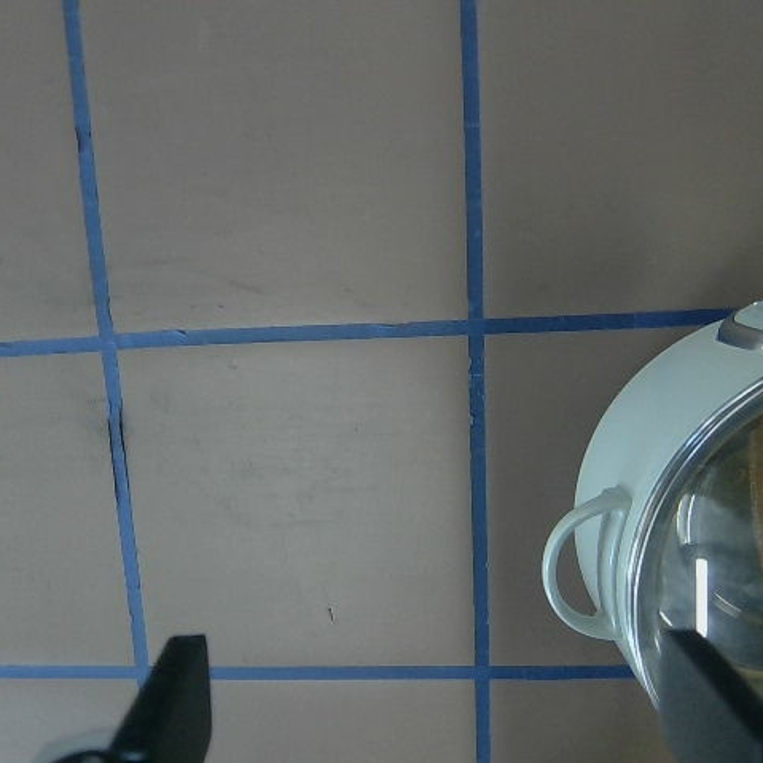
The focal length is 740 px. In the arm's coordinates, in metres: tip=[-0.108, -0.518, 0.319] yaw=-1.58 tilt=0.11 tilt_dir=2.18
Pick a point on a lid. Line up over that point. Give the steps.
Lid: pixel (754, 556)
Going straight down, the gripper lands at: (432, 391)
Error right in the image ≈ 0.192 m
Error up in the image ≈ -0.091 m
Image right, in the arm's axes = (cos(yaw), sin(yaw)) = (cos(-1.58), sin(-1.58)) = (-0.009, -1.000)
Image up, in the arm's axes = (-sin(yaw), cos(yaw)) = (1.000, -0.009)
Move = error right * image right + error up * image up = 0.192 * (-0.009, -1.000) + (-0.091) * (1.000, -0.009) = (-0.093, -0.191) m
New position = tip + move = (-0.108, -0.518) + (-0.093, -0.191) = (-0.201, -0.709) m
Distance to move = sqrt((-0.093)^2 + (-0.191)^2) = 0.212 m
Already lined up (within 0.02 m)? 0.212 >= 0.02, so no
